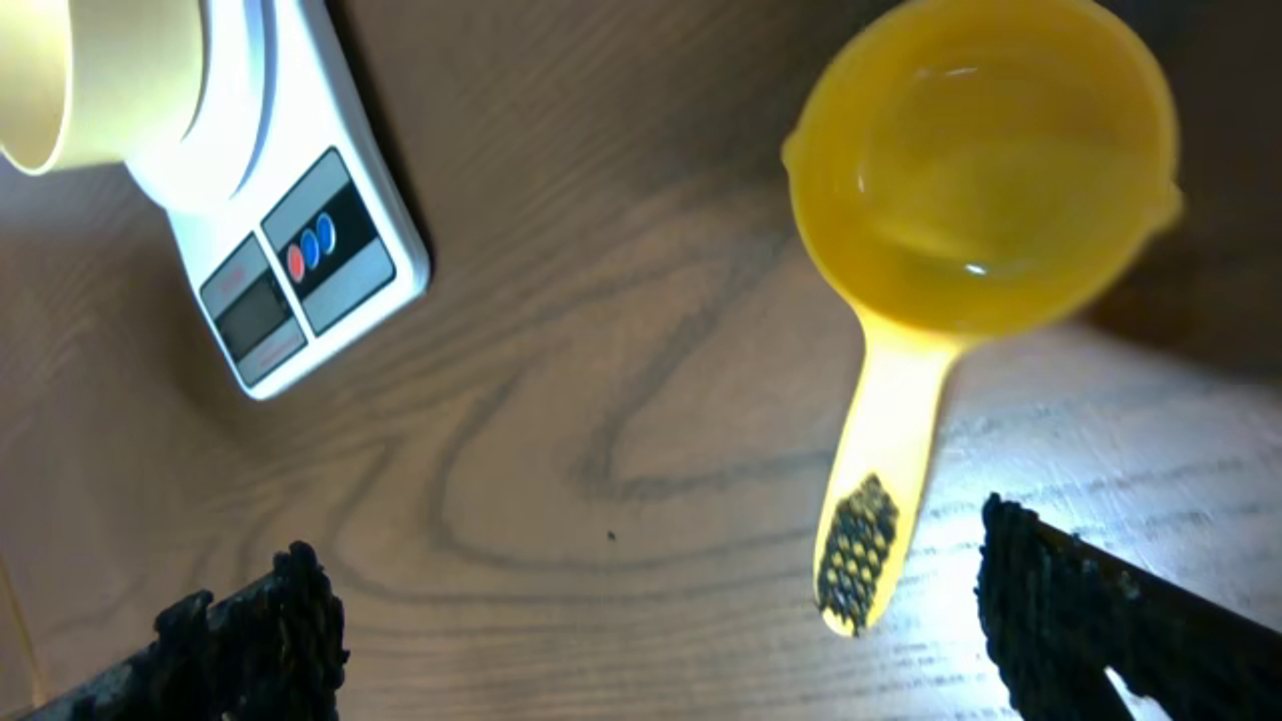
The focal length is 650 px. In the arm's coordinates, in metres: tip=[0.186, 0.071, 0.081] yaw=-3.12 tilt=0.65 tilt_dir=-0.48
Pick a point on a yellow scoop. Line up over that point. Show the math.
Yellow scoop: at (978, 181)
Going straight down, the gripper lands at: (837, 446)
Offset right in the picture: about 0.031 m
Offset up in the picture: about 0.066 m
Picture right, in the arm's axes = (cos(yaw), sin(yaw)) = (cos(-3.12), sin(-3.12)) = (-1.000, -0.022)
Picture up, in the arm's axes = (-sin(yaw), cos(yaw)) = (0.022, -1.000)
Move = offset right * picture right + offset up * picture up = 0.031 * (-1.000, -0.022) + 0.066 * (0.022, -1.000) = (-0.030, -0.067) m
New position = tip + move = (0.186, 0.071) + (-0.030, -0.067) = (0.156, 0.004) m
Length of the move = sqrt((-0.030)^2 + (-0.067)^2) = 0.073 m
Lined up before the move (within 0.02 m)? 0.073 >= 0.02, so no
